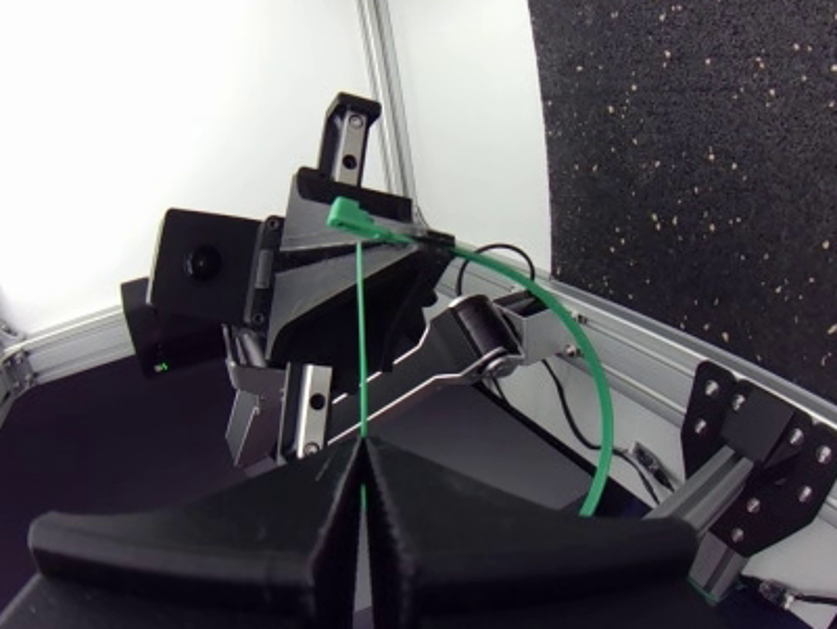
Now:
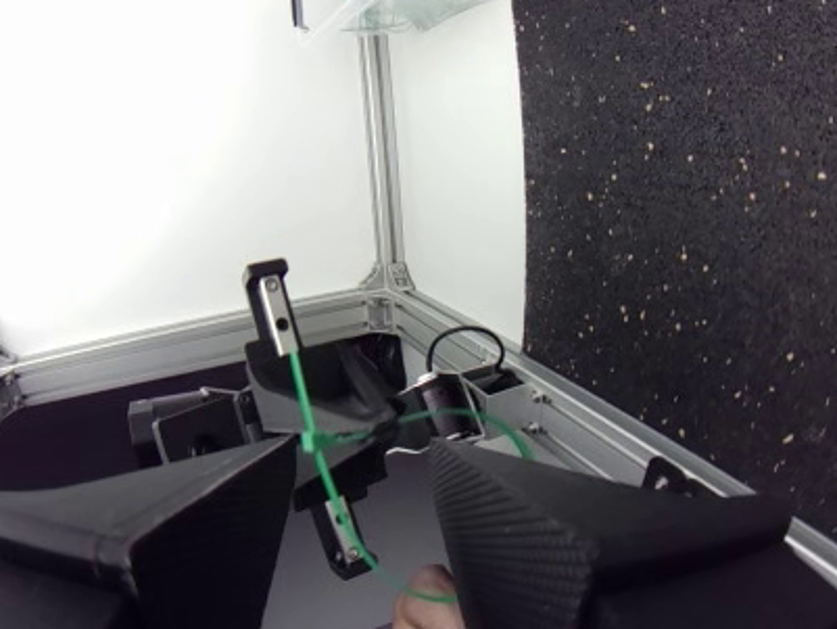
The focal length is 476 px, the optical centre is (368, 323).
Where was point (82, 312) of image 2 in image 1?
[91, 281]
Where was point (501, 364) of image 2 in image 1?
[532, 289]
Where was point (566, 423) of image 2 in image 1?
[605, 340]
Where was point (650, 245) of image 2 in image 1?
[676, 150]
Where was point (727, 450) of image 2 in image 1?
[773, 348]
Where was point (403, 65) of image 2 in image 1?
[404, 9]
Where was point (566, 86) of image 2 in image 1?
[577, 6]
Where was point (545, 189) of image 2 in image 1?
[564, 108]
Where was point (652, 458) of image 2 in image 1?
[699, 364]
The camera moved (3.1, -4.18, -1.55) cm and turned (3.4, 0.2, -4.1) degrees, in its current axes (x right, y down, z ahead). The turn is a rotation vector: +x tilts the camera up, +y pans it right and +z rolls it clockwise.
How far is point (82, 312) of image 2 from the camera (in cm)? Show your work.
Same point in image 1: (91, 281)
Lens distortion: too large to triangulate
Estimated depth ~ 69.5 cm
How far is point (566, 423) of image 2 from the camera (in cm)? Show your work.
Same point in image 1: (605, 340)
Lens distortion: too large to triangulate
Estimated depth ~ 45.2 cm
